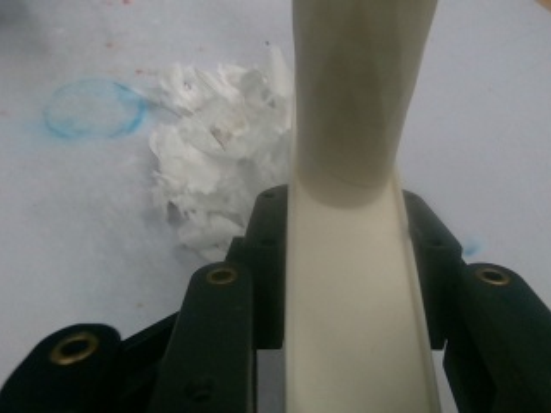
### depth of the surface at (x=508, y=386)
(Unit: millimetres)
50

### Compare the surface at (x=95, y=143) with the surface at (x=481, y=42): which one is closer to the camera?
surface at (x=95, y=143)

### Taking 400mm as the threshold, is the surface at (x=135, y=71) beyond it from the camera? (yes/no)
no

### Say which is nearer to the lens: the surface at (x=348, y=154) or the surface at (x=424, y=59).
surface at (x=348, y=154)

